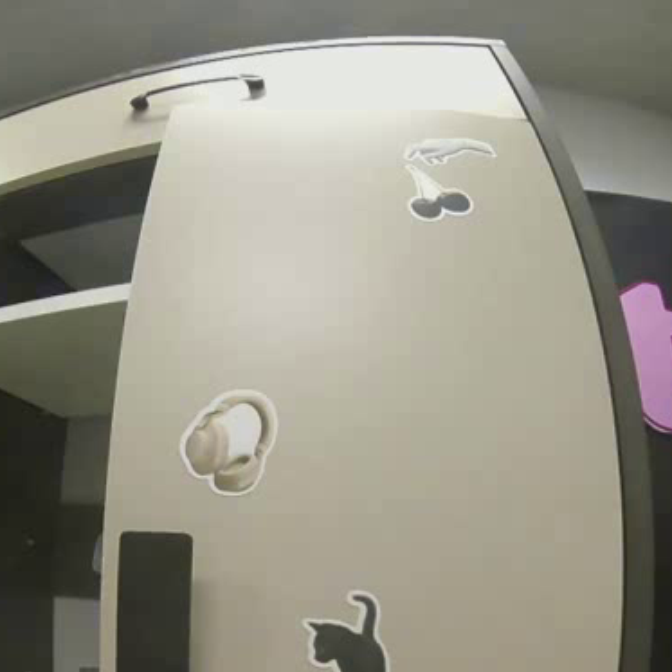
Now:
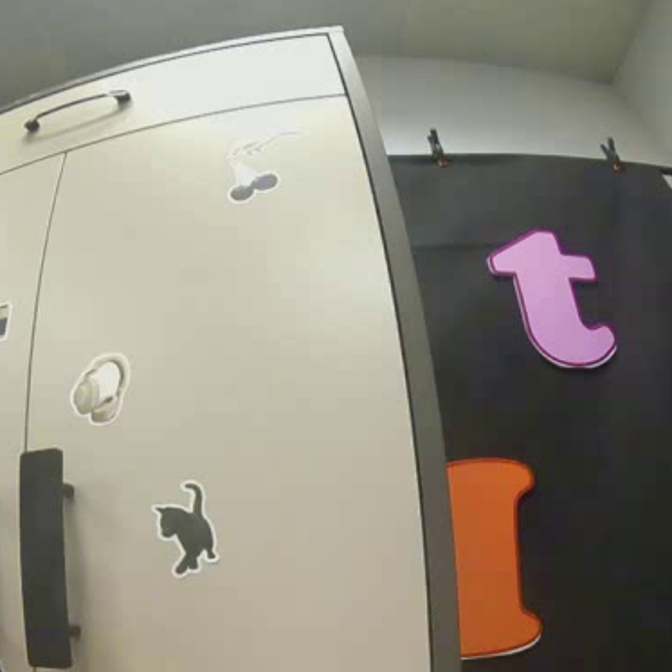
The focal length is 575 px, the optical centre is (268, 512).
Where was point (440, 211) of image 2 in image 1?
hidden
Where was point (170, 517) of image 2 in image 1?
[328, 637]
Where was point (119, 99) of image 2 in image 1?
[251, 85]
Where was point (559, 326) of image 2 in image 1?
[661, 388]
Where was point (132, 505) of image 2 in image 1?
[277, 610]
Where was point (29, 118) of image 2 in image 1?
[135, 95]
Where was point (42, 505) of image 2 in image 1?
[160, 605]
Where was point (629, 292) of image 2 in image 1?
out of view
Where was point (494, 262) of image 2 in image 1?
hidden
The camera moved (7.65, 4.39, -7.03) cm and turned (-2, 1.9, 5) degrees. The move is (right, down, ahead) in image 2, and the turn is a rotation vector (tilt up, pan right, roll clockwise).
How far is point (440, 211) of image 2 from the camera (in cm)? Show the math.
Match in image 1: hidden, so can't triangulate
Depth by eye ≈ 78.0 cm
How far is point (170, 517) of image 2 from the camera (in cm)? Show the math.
Match in image 1: (328, 637)
Lens distortion: too large to triangulate
Depth by eye ≈ 32.0 cm
